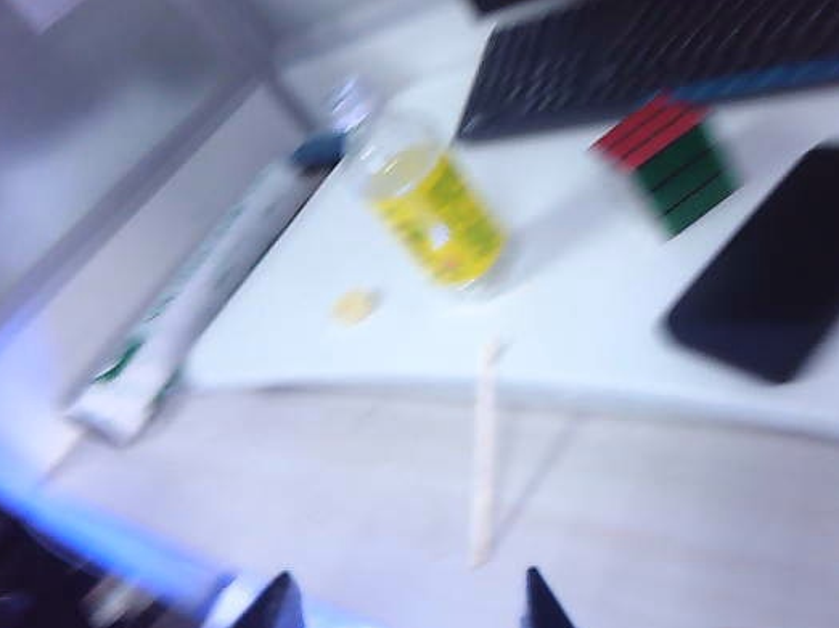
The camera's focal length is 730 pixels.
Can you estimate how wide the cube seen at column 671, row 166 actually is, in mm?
54 mm
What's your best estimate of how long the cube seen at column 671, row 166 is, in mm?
79 mm
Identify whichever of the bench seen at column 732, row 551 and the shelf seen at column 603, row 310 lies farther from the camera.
the shelf
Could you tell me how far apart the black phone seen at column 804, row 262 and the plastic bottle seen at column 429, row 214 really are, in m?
0.224 m
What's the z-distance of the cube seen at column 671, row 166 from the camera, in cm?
43.6 cm
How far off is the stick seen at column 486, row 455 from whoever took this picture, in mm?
501 mm
